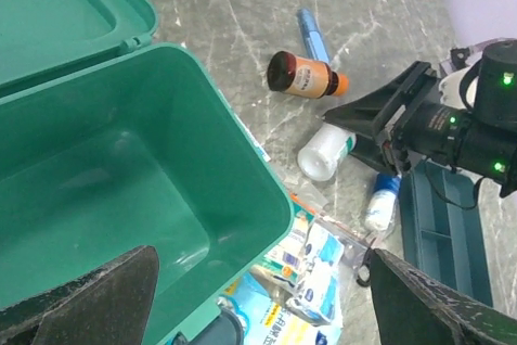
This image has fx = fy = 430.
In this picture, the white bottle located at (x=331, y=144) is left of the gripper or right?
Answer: right
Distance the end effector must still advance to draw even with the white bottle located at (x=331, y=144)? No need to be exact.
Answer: 0.27m
